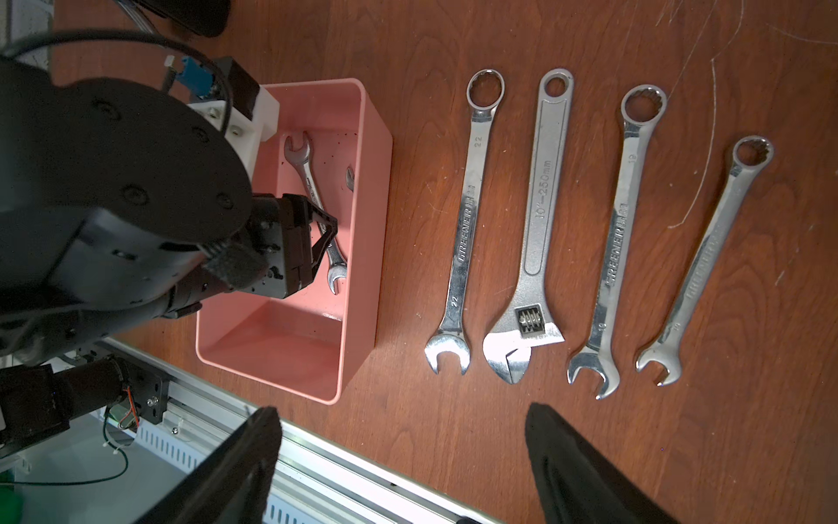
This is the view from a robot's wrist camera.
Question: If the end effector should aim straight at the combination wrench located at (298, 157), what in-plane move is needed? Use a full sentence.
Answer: You point straight at the combination wrench located at (298, 157) after moving 12.4 cm to the left and 3.8 cm up.

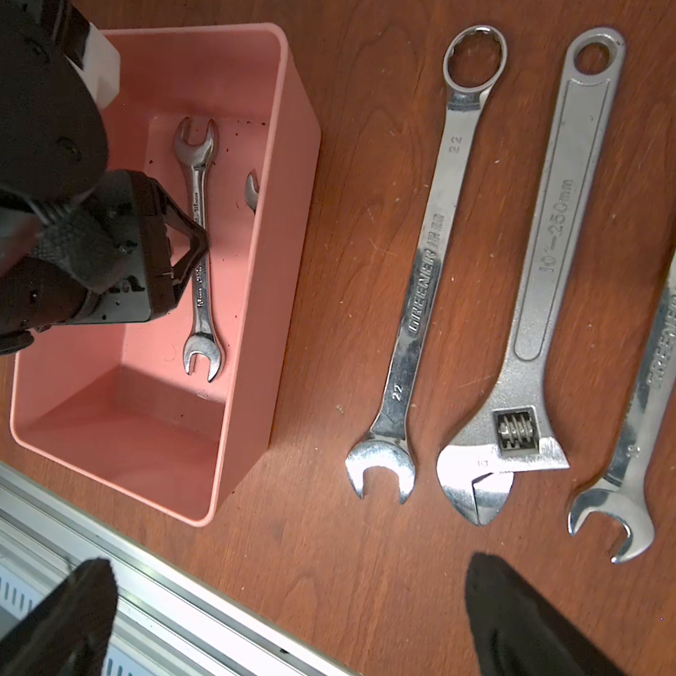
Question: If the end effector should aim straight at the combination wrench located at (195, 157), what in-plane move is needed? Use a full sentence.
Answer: You point straight at the combination wrench located at (195, 157) after moving 7.7 cm to the left and 6.8 cm up.

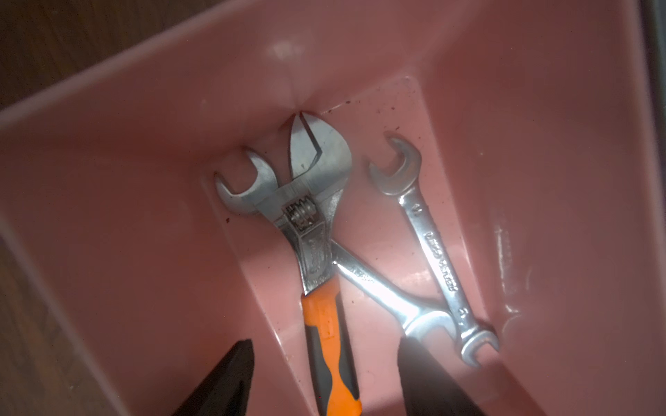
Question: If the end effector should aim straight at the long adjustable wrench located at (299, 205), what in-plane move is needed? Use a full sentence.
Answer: You point straight at the long adjustable wrench located at (299, 205) after moving 1.7 cm to the left and 3.0 cm up.

